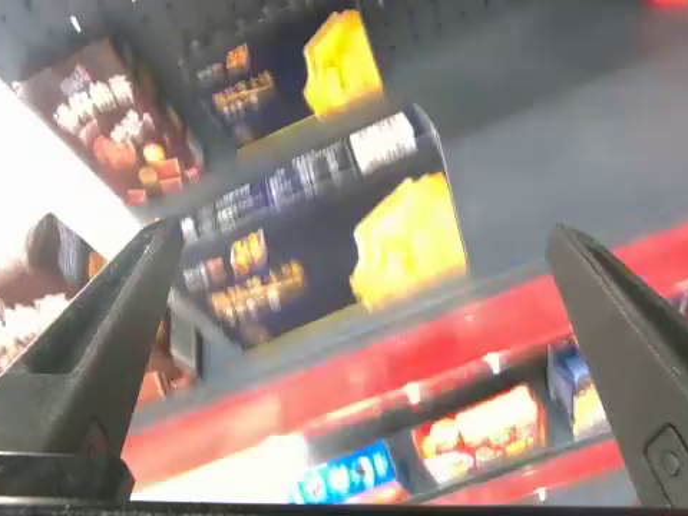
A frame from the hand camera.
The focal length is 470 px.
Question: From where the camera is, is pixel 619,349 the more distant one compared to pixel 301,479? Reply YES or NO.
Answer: NO

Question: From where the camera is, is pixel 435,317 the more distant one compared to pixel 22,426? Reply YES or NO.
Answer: YES

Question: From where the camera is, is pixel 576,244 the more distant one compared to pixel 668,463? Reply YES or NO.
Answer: YES

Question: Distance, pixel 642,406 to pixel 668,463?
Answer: around 0.010 meters

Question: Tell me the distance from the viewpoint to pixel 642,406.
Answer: around 0.082 meters

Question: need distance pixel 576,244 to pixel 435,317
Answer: around 0.149 meters

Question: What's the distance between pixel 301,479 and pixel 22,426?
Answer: around 0.488 meters

